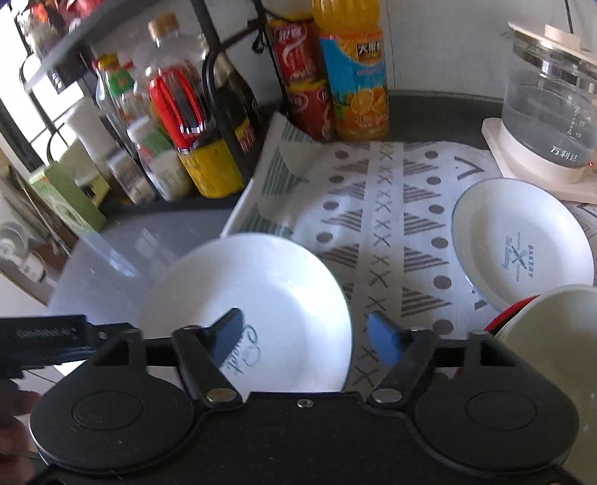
what is distance of the orange juice bottle at 354,73 to the camera
In inches, please.
That's 11.3in.
what is distance of the patterned cloth at 384,208 to the camera
In inches, please.
That's 11.6in.
what is distance of the surface at 372,237 to the camera
In inches, please.
That's 10.9in.
what is distance of the surface at 357,45 to the camera
In inches, please.
That's 10.1in.
what is distance of the surface at 212,62 to the camera
In inches, please.
That's 8.3in.
what is distance of the surface at 472,266 to the camera
In inches, please.
That's 8.6in.
